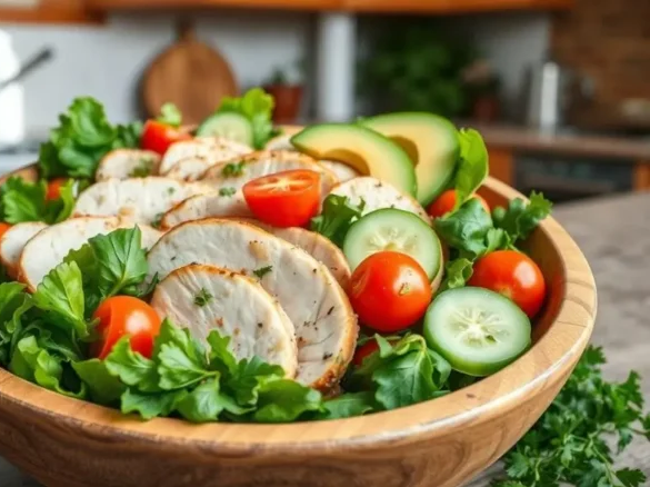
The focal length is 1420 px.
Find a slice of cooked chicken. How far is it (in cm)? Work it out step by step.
Location: (280, 280)
Edge pixels: (180, 225), (353, 347)
Apparent size = √((353 - 180)² + (347 - 225)²) = 212 px
Physical size ≈ 8.4 cm
Depth = focal length × physical size / apparent size = 1420 × 8.4 / 212 = 56.3 cm
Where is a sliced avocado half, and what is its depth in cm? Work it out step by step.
Location: (359, 152)
Edge pixels: (301, 130), (415, 174)
Apparent size = √((415 - 301)² + (174 - 130)²) = 122 px
Physical size ≈ 5.9 cm
Depth = focal length × physical size / apparent size = 1420 × 5.9 / 122 = 68.7 cm
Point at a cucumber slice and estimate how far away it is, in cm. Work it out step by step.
Location: (477, 329)
Edge pixels: (425, 317), (530, 343)
Apparent size = √((530 - 425)² + (343 - 317)²) = 108 px
Physical size ≈ 4.3 cm
Depth = focal length × physical size / apparent size = 1420 × 4.3 / 108 = 56.5 cm
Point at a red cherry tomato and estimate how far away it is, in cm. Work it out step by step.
Location: (390, 291)
Edge pixels: (373, 254), (406, 328)
Apparent size = √((406 - 373)² + (328 - 254)²) = 81 px
Physical size ≈ 3.3 cm
Depth = focal length × physical size / apparent size = 1420 × 3.3 / 81 = 57.9 cm
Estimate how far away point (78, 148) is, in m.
0.777
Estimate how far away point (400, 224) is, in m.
0.611
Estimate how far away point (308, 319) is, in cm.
56.2
